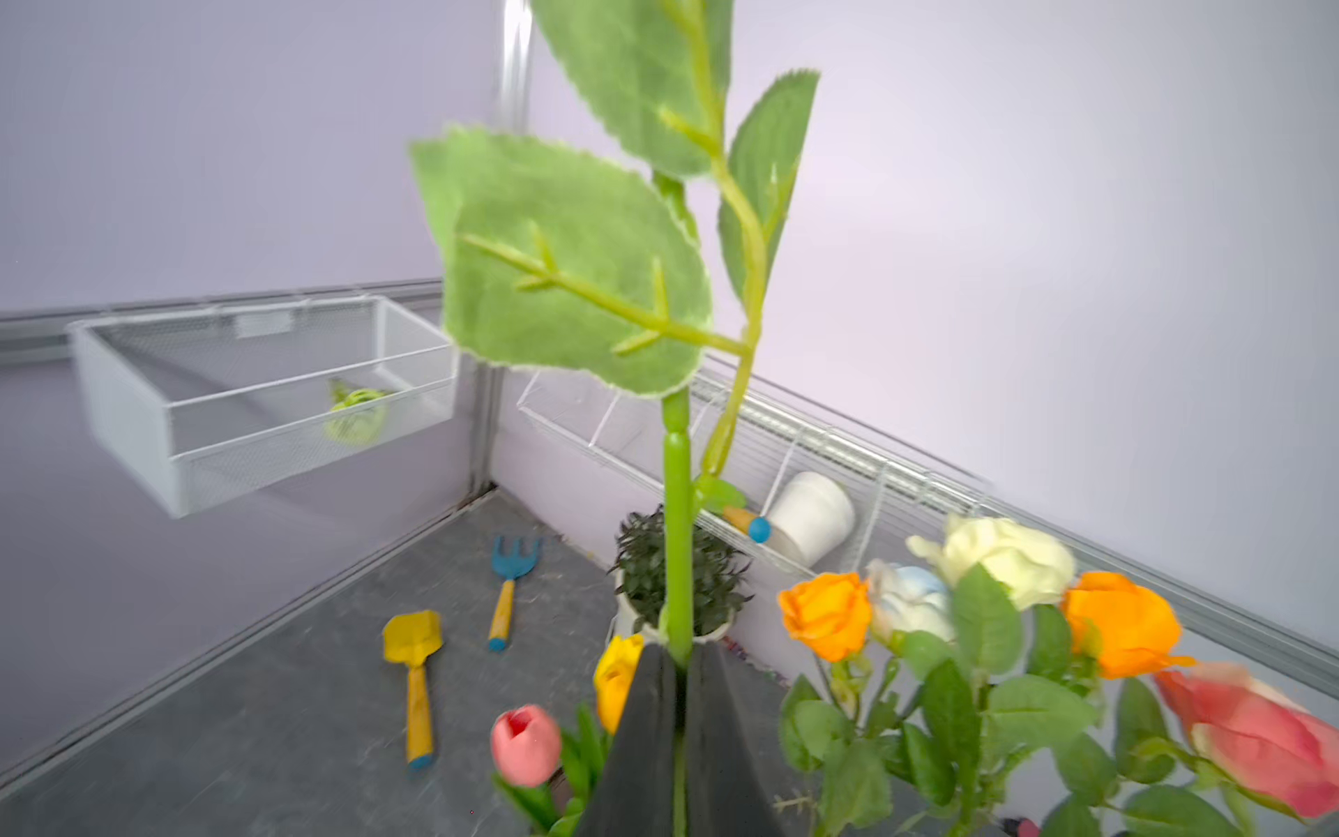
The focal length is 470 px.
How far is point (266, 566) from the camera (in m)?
0.611
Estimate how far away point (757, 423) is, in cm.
62.8
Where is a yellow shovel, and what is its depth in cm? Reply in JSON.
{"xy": [411, 635], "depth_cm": 64.5}
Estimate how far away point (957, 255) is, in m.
0.500
